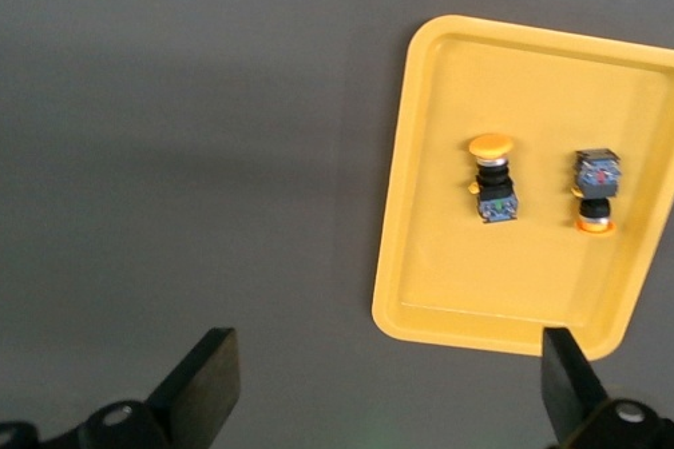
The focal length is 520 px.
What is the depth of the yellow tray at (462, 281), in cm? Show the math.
Actual size ~ 26.6 cm
Edge pixels: (391, 171), (668, 215)
Size in pixels = sqrt((668 - 391)**2 + (215 - 171)**2) = 280 px
Distance = focal length * actual size / size in pixels = 520 * 26.6 / 280 = 49.4 cm
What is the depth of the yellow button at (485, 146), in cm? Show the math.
Actual size ~ 3.8 cm
Edge pixels: (470, 146), (512, 146)
Size in pixels = 512 - 470 = 42 px
Distance = focal length * actual size / size in pixels = 520 * 3.8 / 42 = 47.0 cm
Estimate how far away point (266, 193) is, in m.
0.514
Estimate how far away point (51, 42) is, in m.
0.461
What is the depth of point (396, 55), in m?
0.465
